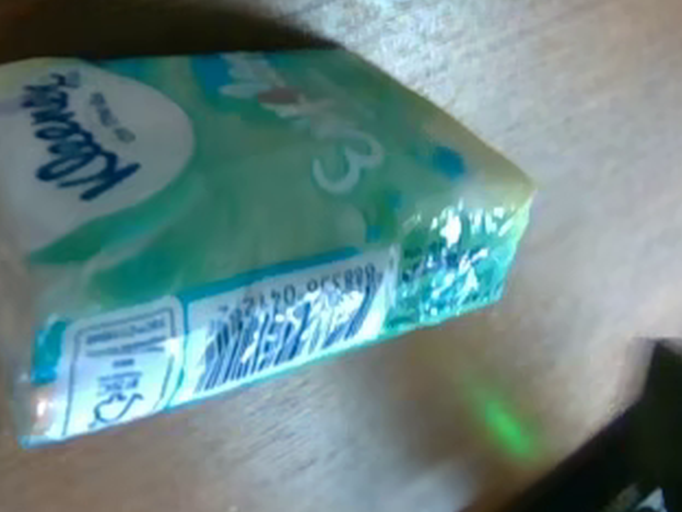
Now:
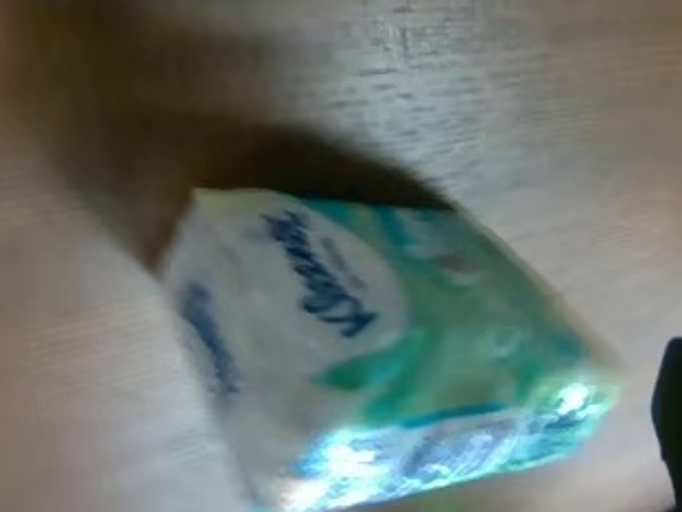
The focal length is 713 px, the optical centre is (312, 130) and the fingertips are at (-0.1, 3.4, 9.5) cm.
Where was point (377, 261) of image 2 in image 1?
[166, 108]
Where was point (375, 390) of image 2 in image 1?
[115, 257]
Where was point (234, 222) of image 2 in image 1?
out of view
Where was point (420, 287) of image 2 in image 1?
[220, 127]
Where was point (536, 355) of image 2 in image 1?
[391, 181]
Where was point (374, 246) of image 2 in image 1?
[171, 93]
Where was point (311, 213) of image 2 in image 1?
[91, 71]
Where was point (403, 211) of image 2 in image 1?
[236, 54]
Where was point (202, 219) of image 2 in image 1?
out of view
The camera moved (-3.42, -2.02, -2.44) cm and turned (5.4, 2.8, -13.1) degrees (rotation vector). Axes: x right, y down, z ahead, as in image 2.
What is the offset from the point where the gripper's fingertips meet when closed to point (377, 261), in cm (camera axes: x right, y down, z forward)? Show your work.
Same point in image 1: (166, 108)
Lens distortion: small
Corrected for the turn = (166, 108) rotated by (-5.4, -2.8, 13.1) degrees = (131, 138)
Disparity in x = 131 − 377 = -246 px
Pixels from centre = 131 − 312 = -181 px
Depth = (focal length × move right − pixels from centre × move ahead) / disparity = (713 × (-3.42) − (-181) × (-2.44)) / (-246) = (-2438.46 − 441.64) / (-246) = -2880.1 / (-246) = 11.7 cm
Right of the camera = (x − centre x) × depth / focal length = (377 − 312) × 11.7 / 713 = 1.1 cm
Down from the camera = (y − centre y) × depth / focal length = (261 − 130) × 11.7 / 713 = 2.1 cm
Offset = (right, down, depth) − fingertips = (1.1, 2.1, 11.7) − (-0.1, 3.4, 9.5) = (1.2, -1.3, 2.2) cm
Would the fingertips close on that exact spot? no
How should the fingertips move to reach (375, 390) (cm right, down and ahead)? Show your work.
Same point in image 1: (115, 257)
Lens distortion: small
Corrected for the turn = (115, 257) rotated by (-5.4, -2.8, 13.1) degrees = (41, 276)
Disparity in x = 41 − 375 = -334 px
Pixels from centre = 41 − 312 = -271 px
Depth = (focal length × move right − pixels from centre × move ahead) / disparity = (713 × (-3.42) − (-271) × (-2.44)) / (-334) = (-2438.46 − 661.24) / (-334) = -3099.7 / (-334) = 9.3 cm
Right of the camera = (x − centre x) × depth / focal length = (375 − 312) × 9.3 / 713 = 0.8 cm
Down from the camera = (y − centre y) × depth / focal length = (390 − 130) × 9.3 / 713 = 3.4 cm
Offset = (right, down, depth) − fingertips = (0.8, 3.4, 9.3) − (-0.1, 3.4, 9.5) = (0.9, 0.0, -0.2) cm
Would the fingertips close on that exact spot? yes
